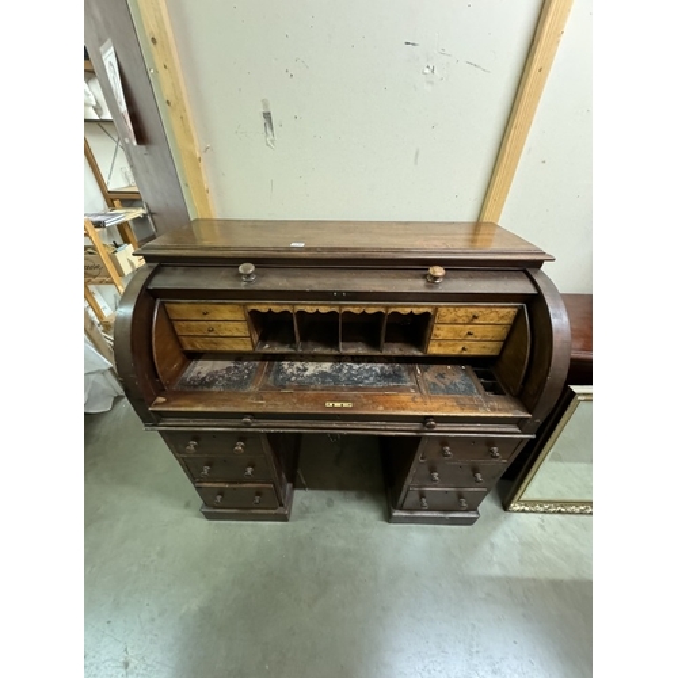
Estimate how far from the lens the pedestal drawer at x=214, y=442 is. Tell me briefly.
=> From the lens, the pedestal drawer at x=214, y=442 is about 1074 millimeters away.
